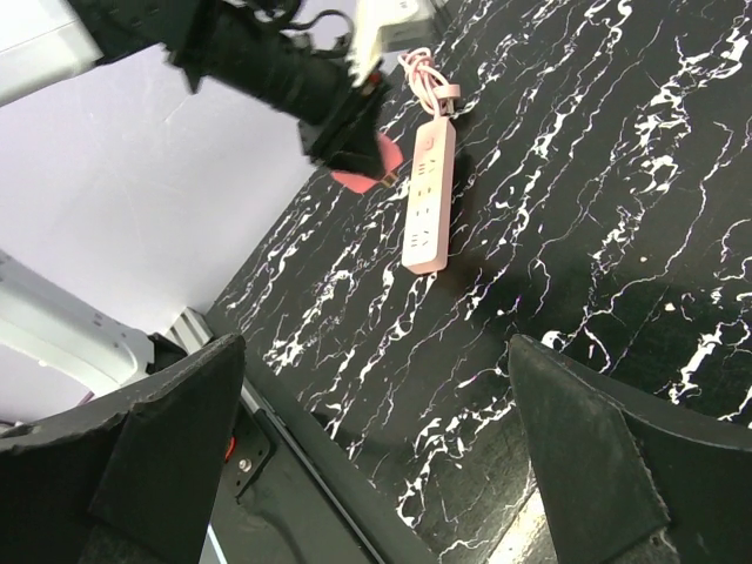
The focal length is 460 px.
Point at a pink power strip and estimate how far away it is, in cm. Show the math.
Location: (429, 199)
Edge pixels: (409, 194), (450, 196)
Apparent size = √((450 − 409)² + (196 − 194)²) = 41 px
Actual size ≈ 4.8 cm
Distance from the camera = focal length × actual size ÷ apparent size = 460 × 4.8 ÷ 41 = 53.9 cm
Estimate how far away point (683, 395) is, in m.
0.308
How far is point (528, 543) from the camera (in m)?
0.318
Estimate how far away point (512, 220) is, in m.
0.475
